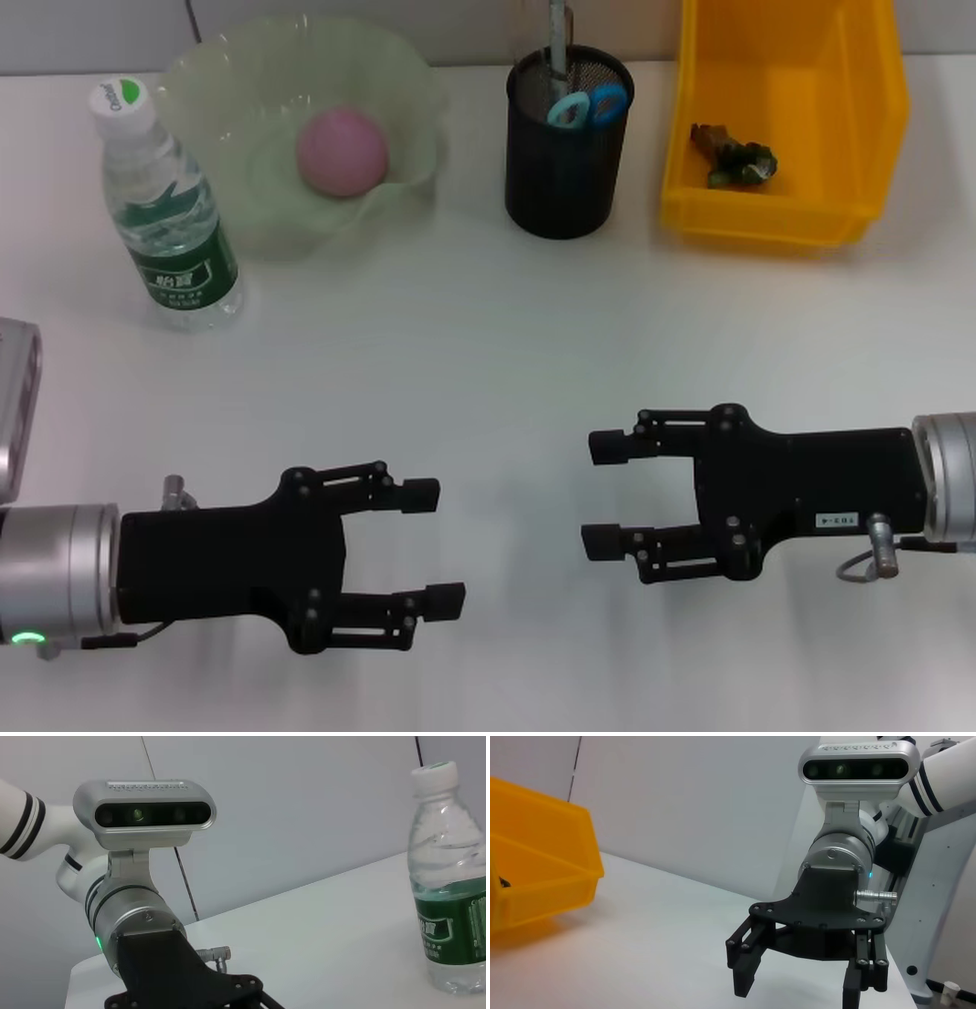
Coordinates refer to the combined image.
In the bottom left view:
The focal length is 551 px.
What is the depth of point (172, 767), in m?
0.796
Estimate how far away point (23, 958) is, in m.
0.819
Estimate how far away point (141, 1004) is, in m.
0.300
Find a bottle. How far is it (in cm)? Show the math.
Position in the image: (454, 893)
Endpoints: (435, 764), (470, 994)
Span in pixels = √((470 - 435)² + (994 - 764)²) = 233 px
Actual span ≈ 17.8 cm
Depth = focal length × actual span / span in pixels = 551 × 17.8 / 233 = 42.1 cm
